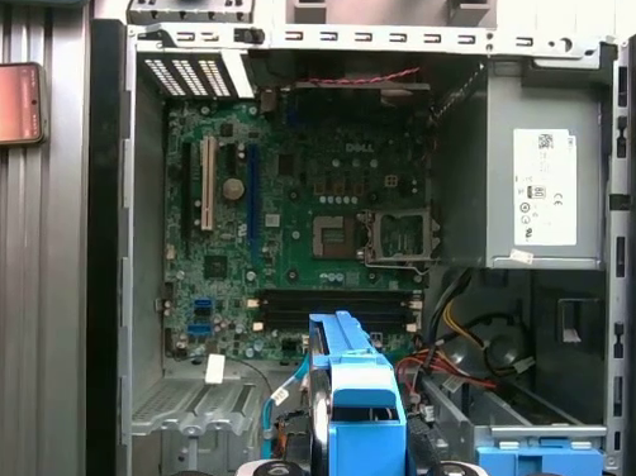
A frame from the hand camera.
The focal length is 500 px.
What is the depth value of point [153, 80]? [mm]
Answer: Roughly 418 mm from the viewpoint.
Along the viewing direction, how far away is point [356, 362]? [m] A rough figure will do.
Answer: The camera is 0.16 m from point [356, 362].
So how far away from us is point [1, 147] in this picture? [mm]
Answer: The depth is 486 mm.
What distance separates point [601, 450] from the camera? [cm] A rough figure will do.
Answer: It's roughly 32 cm from the lens.
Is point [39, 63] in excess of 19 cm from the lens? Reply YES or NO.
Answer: YES
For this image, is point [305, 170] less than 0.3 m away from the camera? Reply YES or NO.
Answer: NO
